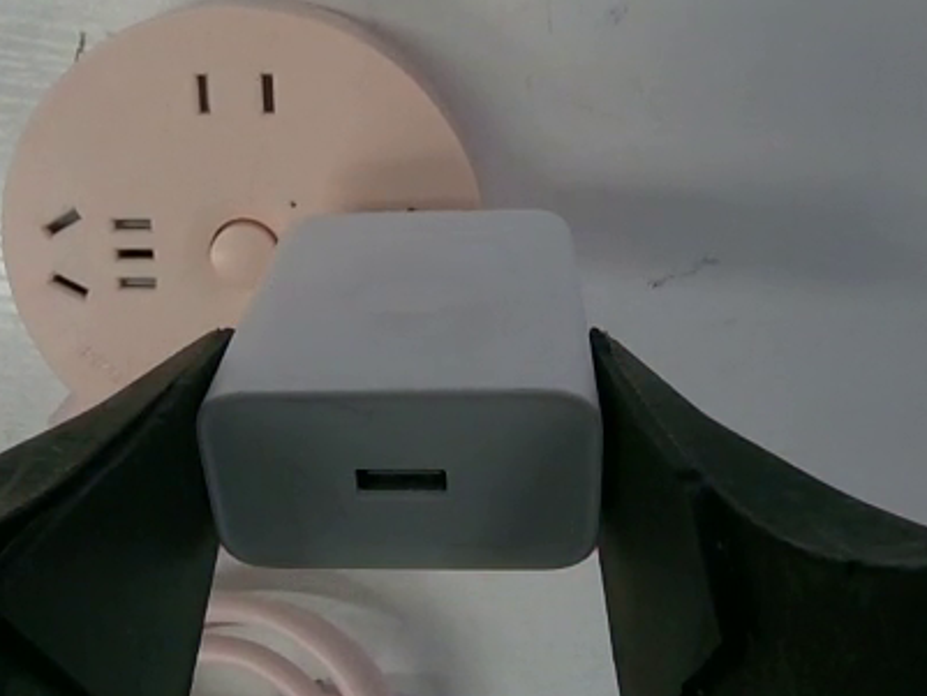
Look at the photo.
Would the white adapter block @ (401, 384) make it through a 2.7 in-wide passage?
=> Yes.
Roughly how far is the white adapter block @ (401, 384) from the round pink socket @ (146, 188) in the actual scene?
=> Approximately 3.6 in.
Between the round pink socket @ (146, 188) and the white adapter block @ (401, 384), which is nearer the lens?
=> The white adapter block.
